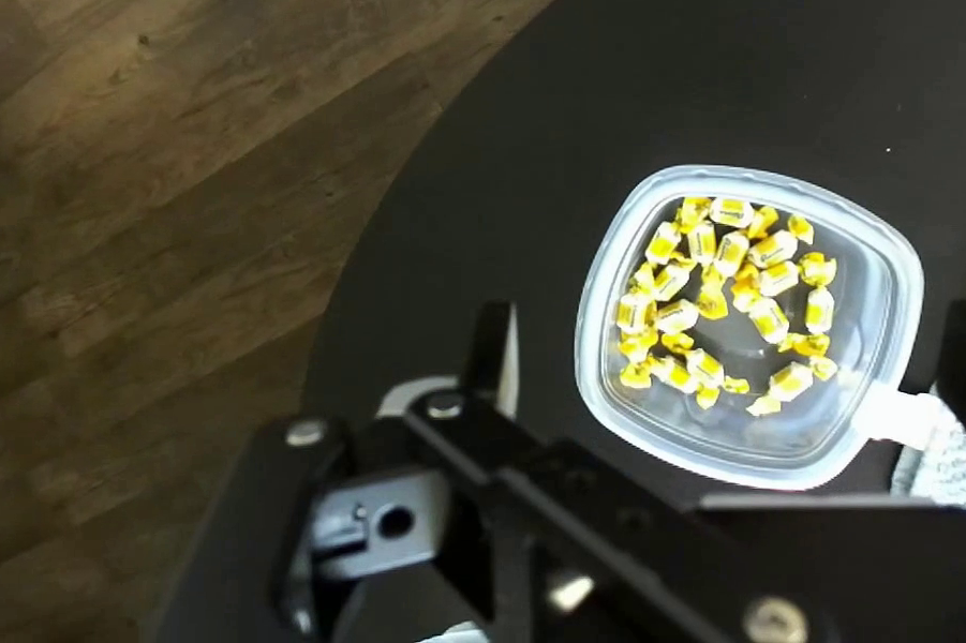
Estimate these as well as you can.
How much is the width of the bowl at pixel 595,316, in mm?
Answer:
180
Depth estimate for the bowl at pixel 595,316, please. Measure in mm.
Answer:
437
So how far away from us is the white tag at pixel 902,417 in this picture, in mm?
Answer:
469
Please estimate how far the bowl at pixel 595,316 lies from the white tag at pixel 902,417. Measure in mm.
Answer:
196
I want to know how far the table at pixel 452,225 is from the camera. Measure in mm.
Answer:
501
